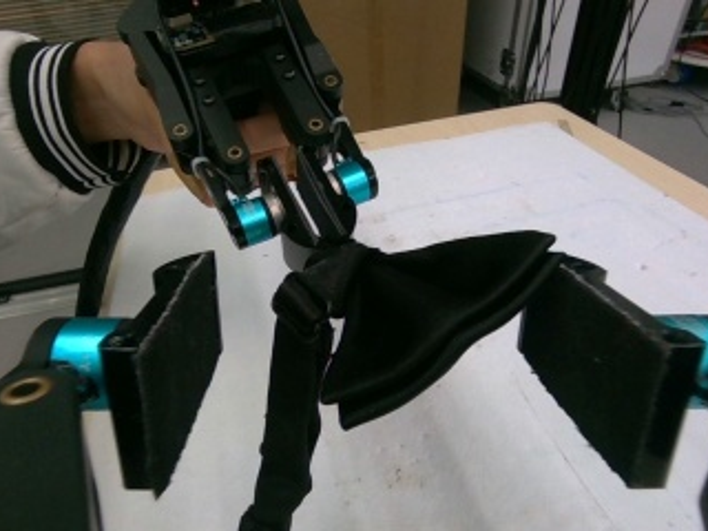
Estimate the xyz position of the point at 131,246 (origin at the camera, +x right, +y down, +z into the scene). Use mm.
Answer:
(-212, -18, 442)

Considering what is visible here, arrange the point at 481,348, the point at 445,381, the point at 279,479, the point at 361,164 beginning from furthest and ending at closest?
the point at 481,348, the point at 445,381, the point at 361,164, the point at 279,479

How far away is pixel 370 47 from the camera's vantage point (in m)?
1.857

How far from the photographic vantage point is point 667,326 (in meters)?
0.074

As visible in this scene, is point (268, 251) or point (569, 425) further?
point (268, 251)

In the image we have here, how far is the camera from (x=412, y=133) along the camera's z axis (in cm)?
63.8

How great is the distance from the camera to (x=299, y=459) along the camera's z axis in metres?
0.119

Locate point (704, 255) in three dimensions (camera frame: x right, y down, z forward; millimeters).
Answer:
(274, -8, 394)

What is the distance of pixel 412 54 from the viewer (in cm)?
191.4

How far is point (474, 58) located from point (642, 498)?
7.767ft

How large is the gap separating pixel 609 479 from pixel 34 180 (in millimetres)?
356

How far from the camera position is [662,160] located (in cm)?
190.3

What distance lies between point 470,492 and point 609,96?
2.492 metres

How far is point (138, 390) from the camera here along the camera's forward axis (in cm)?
6.7

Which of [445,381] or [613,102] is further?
[613,102]

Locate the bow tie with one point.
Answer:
(425, 317)

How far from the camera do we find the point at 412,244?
424mm

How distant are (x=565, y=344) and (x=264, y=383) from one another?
0.818ft
